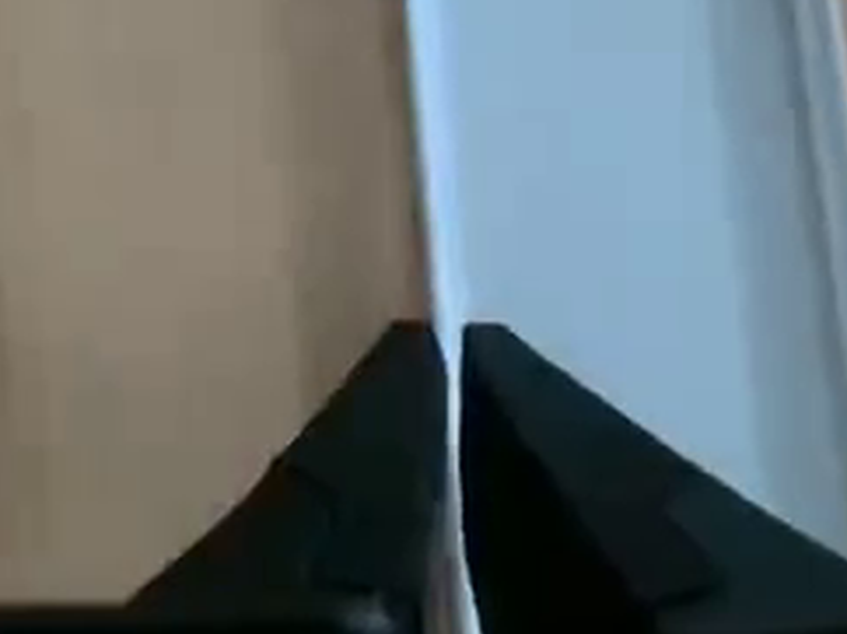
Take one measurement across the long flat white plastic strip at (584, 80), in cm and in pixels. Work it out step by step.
Real size ≈ 5.4 cm
Opposite edges: (418, 106), (840, 42)
Apparent size = √((840 - 418)² + (106 - 42)²) = 427 px
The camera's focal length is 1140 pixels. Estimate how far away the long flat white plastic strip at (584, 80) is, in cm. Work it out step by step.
Depth = focal length × real size / apparent size = 1140 × 5.4 / 427 = 14.4 cm
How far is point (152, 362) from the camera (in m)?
0.13
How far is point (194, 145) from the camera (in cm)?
13.8
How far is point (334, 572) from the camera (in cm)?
6.1
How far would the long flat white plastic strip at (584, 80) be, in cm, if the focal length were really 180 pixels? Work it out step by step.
Depth = focal length × real size / apparent size = 180 × 5.4 / 427 = 2.3 cm
